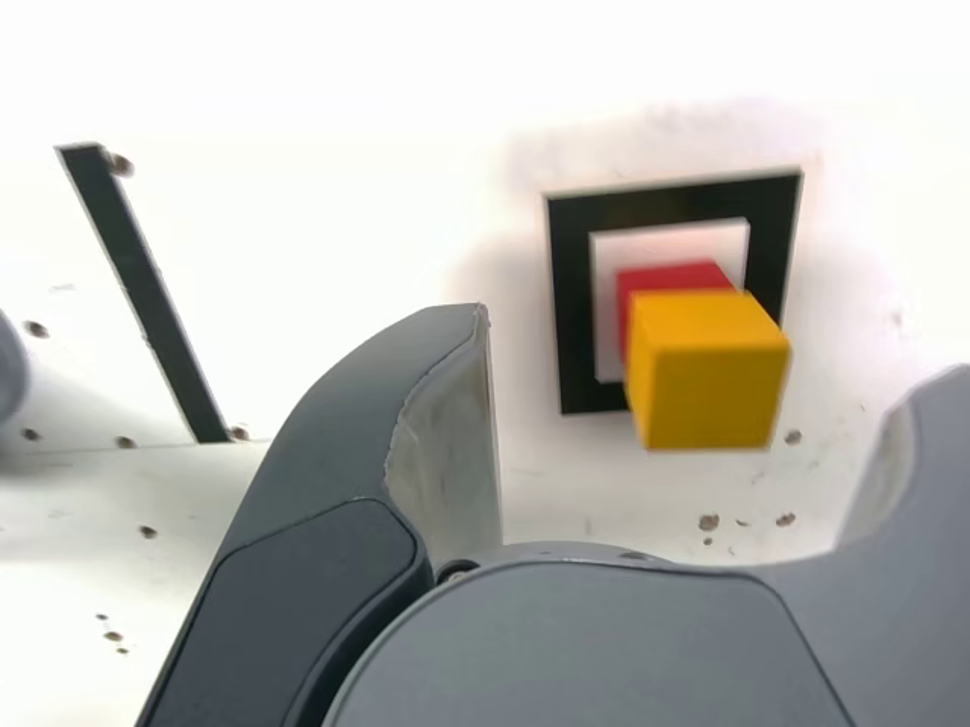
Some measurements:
How big is the straight black strip along its longest side? -> 14.8cm
what's the real distance the straight black strip at 140,288 to the yellow cube at 704,368 -> 23.8cm
